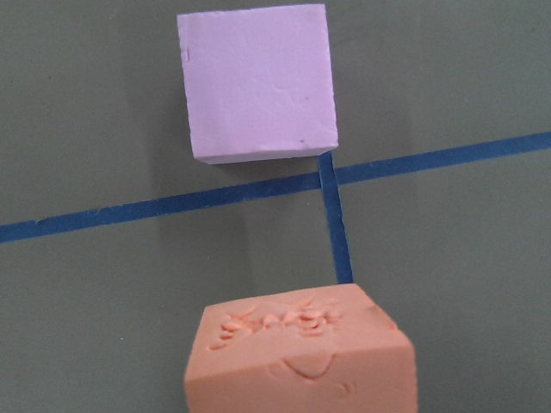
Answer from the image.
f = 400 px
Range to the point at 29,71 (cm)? 21.4 cm
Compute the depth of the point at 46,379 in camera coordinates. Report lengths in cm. 22.7 cm
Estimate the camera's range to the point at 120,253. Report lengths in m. 0.223 m
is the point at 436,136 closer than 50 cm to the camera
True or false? true
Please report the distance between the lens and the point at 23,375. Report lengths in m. 0.227 m
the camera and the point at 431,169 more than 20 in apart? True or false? false
